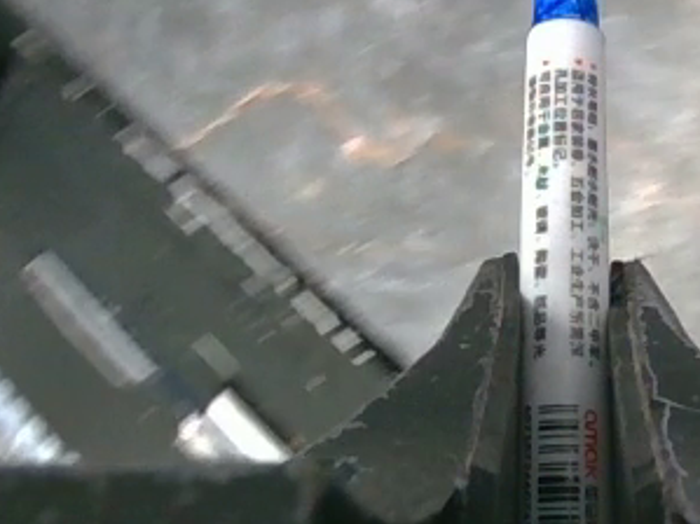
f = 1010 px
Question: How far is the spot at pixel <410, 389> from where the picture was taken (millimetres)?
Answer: 98mm

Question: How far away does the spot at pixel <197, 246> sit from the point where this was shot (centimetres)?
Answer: 37.0cm

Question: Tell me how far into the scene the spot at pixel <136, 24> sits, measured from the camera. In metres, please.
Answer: 0.385m

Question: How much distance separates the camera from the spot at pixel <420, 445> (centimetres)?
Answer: 8.4cm

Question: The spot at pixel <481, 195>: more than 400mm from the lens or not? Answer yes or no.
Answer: No

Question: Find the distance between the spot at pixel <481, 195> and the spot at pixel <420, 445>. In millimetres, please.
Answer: 221mm

